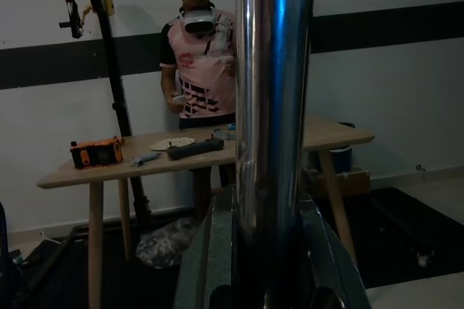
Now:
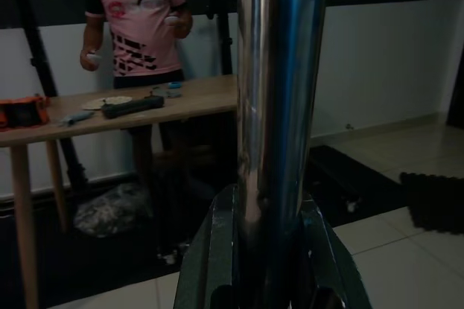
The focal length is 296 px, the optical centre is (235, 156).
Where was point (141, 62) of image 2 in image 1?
[205, 105]
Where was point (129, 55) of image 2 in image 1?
[195, 99]
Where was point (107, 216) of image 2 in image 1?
[165, 248]
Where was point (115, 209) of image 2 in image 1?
[173, 242]
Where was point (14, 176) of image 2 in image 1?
[90, 209]
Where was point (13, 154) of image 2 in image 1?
[91, 189]
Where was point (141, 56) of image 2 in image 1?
[205, 100]
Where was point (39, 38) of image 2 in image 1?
[121, 85]
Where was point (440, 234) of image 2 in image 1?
out of view
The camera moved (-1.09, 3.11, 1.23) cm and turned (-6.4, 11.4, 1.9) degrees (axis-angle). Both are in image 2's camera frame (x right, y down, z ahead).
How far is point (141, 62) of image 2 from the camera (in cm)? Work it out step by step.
In image 1: (205, 105)
Lens distortion: small
Without the rotation = (205, 105) rotated by (6.4, -11.4, -1.9) degrees = (139, 69)
Parallax in y = 69 - 62 = 7 px, too small to triangulate
Depth by eye ≈ 130.9 cm
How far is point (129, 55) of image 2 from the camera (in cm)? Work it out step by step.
In image 1: (195, 99)
Lens distortion: small
Without the rotation = (195, 99) rotated by (6.4, -11.4, -1.9) degrees = (128, 62)
Parallax in y = 62 - 55 = 7 px, too small to triangulate
Depth by eye ≈ 129.5 cm
